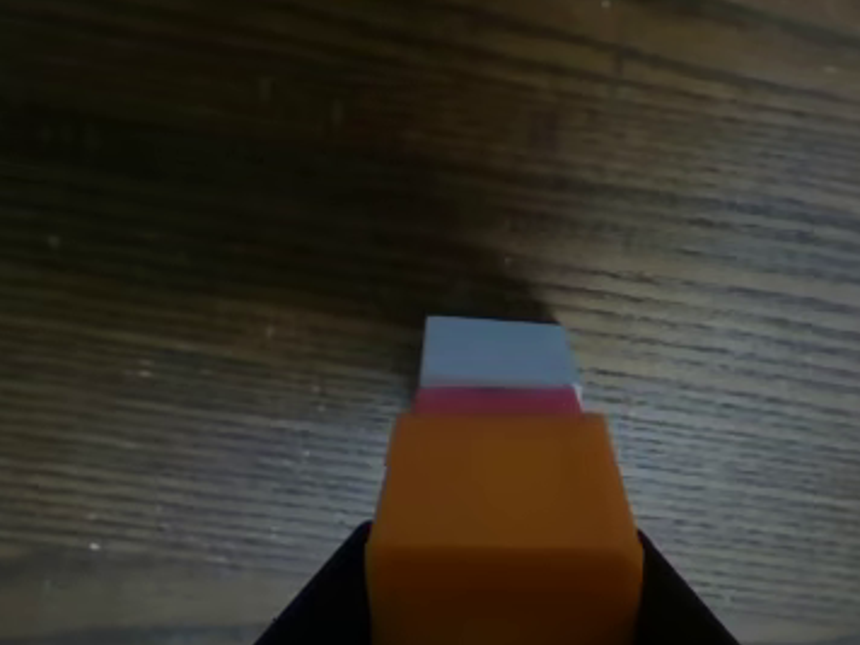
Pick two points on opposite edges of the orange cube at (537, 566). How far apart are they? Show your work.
Real span ~ 2.7 cm
Edge pixels: (368, 566), (641, 566)
Span in pixels = 641 - 368 = 273 px
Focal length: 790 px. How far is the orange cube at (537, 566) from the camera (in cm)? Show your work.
Distance = focal length * real span / span in pixels = 790 * 2.7 / 273 = 7.8 cm
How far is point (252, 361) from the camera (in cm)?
14.9
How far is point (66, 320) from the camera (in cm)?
14.4
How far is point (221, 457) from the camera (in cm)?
15.4
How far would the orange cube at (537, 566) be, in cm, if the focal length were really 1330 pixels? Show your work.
Distance = focal length * real span / span in pixels = 1330 * 2.7 / 273 = 13.2 cm
